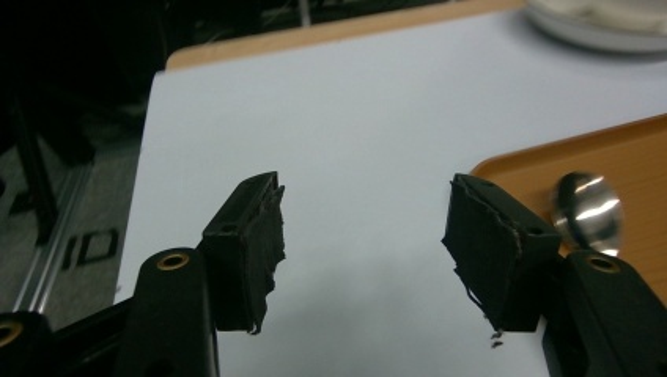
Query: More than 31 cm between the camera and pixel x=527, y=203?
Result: Nope.
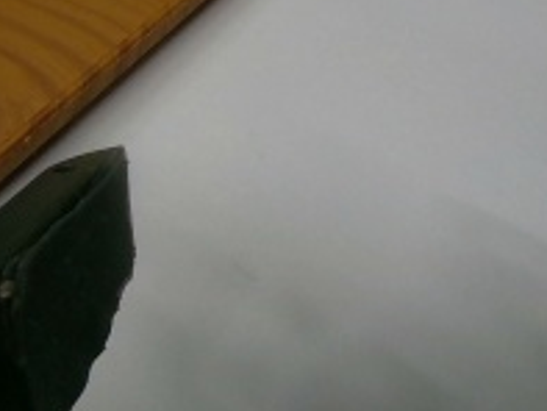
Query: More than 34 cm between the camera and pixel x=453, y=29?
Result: Nope.
